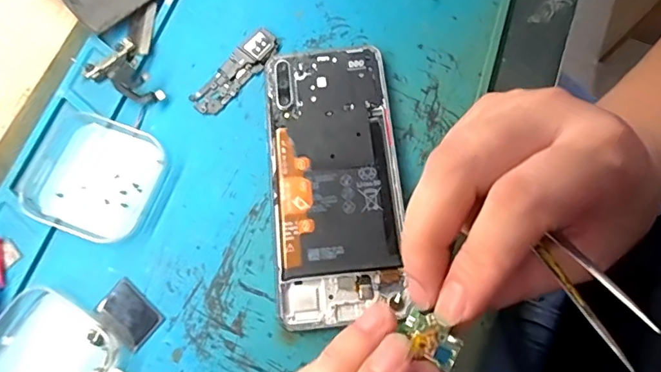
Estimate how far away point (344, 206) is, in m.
0.27
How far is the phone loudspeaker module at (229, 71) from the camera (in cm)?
29.6
